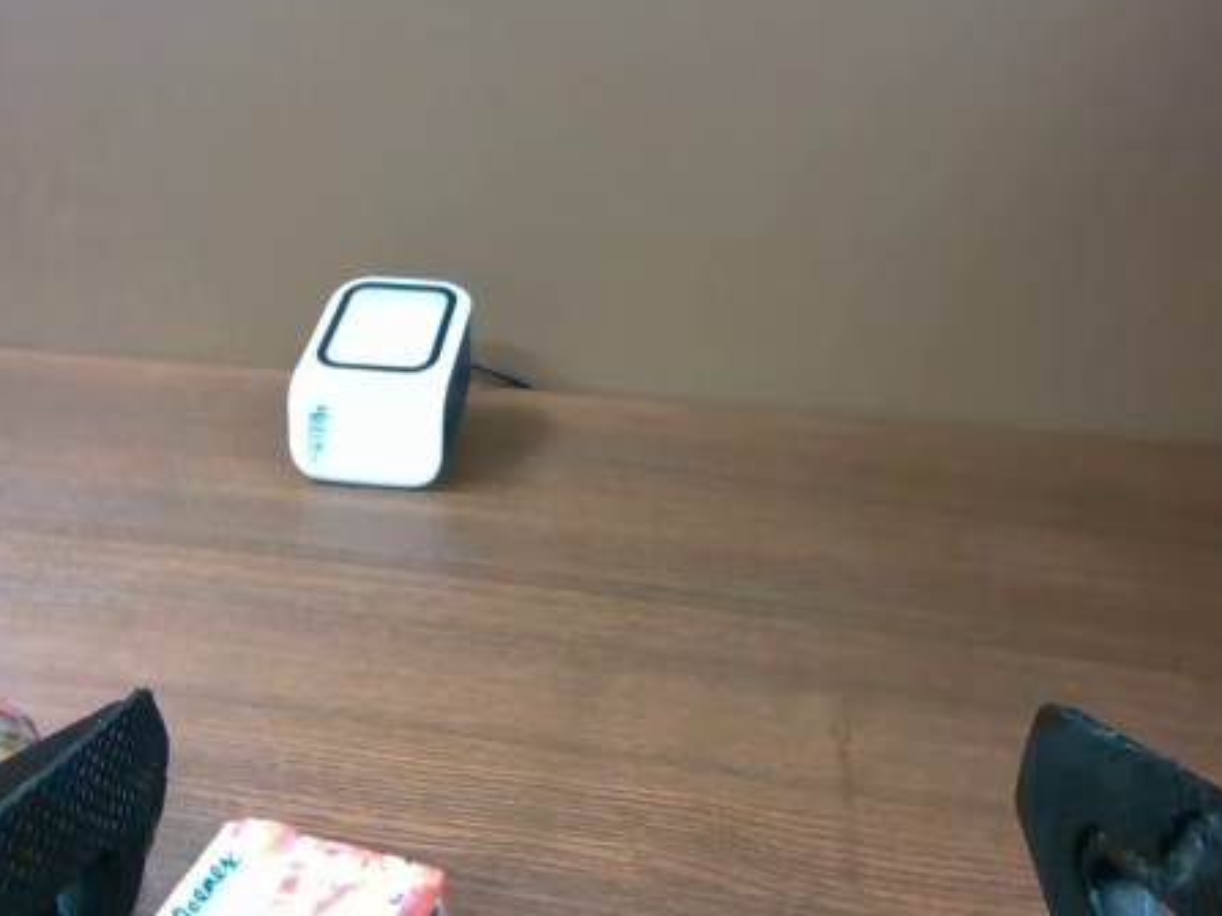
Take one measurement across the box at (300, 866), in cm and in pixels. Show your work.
Actual size ≈ 7.0 cm
Edges: (192, 866), (436, 866)
Size in the image = 436 − 192 = 244 px
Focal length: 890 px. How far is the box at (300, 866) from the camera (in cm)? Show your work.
Distance = focal length × actual size ÷ size in the image = 890 × 7.0 ÷ 244 = 25.5 cm
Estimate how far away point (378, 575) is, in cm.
43.5
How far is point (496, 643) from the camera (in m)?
0.392
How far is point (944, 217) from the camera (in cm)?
55.7
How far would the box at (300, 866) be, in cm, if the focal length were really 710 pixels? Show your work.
Distance = focal length × actual size ÷ size in the image = 710 × 7.0 ÷ 244 = 20.4 cm
